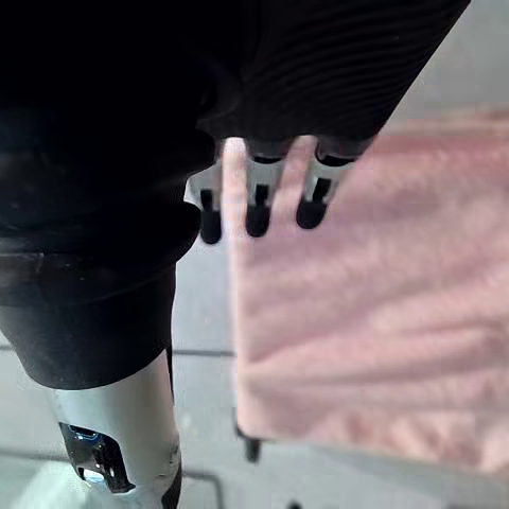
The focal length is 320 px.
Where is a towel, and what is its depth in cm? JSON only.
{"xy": [407, 308], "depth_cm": 25.6}
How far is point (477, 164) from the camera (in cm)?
25.2
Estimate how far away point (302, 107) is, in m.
0.075
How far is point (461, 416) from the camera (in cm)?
28.6
